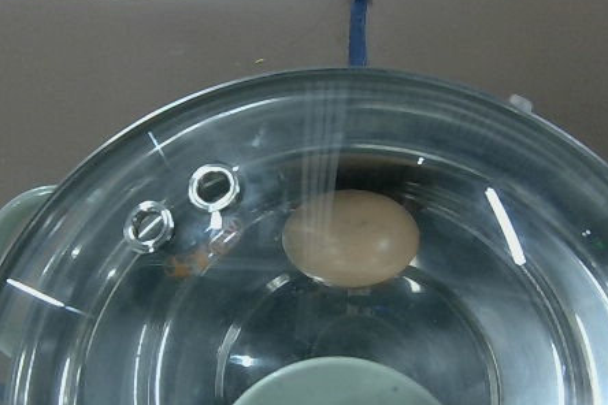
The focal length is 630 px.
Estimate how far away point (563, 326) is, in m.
0.246
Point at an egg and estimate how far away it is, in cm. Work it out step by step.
Location: (349, 240)
Edge pixels: (282, 239), (418, 239)
Span in the image = 418 − 282 = 136 px
Real span ≈ 6.1 cm
Distance = focal length × real span ÷ span in the image = 630 × 6.1 ÷ 136 = 28.3 cm
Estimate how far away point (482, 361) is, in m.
0.289
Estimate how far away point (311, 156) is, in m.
0.238
